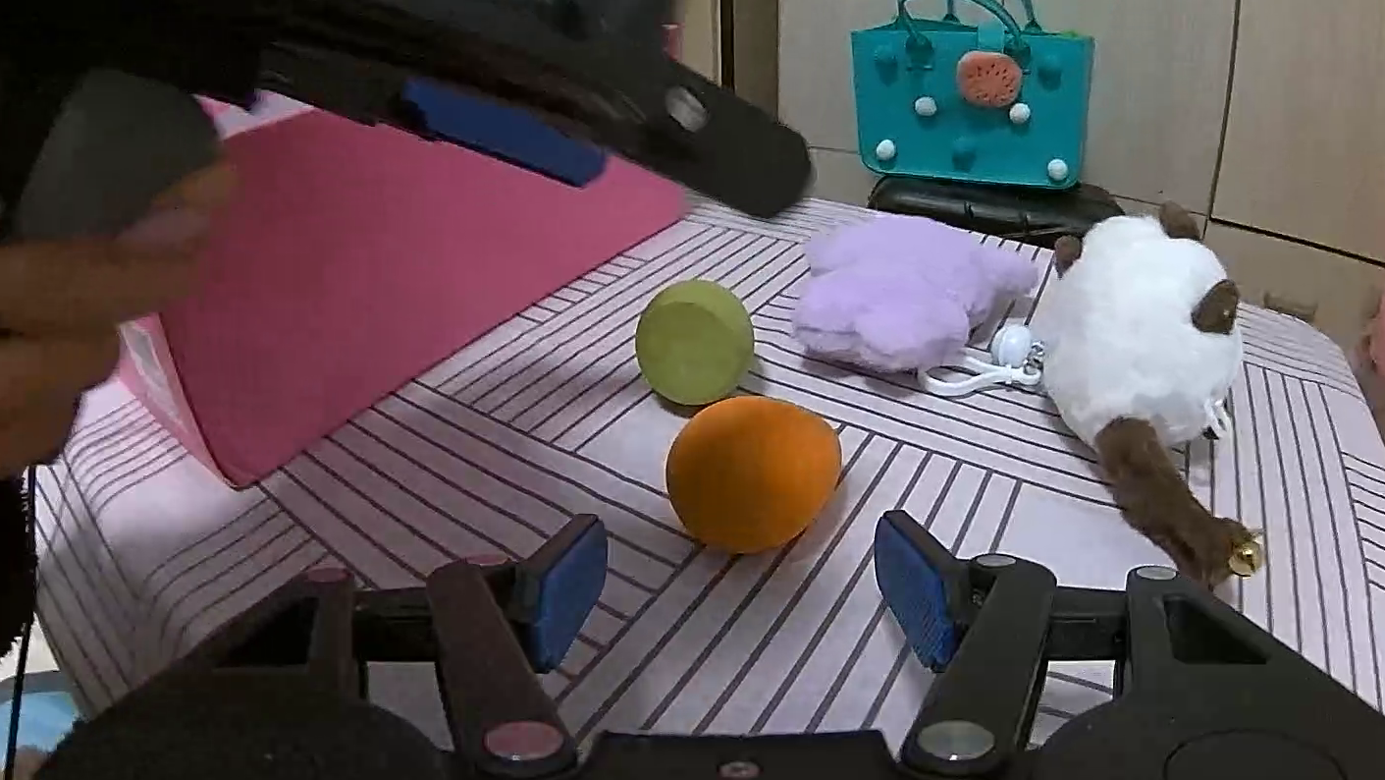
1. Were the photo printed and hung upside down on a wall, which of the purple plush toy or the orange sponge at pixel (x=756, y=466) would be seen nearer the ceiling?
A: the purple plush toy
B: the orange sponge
B: the orange sponge
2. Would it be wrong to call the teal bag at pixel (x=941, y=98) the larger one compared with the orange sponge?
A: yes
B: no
B: no
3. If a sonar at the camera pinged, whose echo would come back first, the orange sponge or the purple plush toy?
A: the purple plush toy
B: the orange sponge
B: the orange sponge
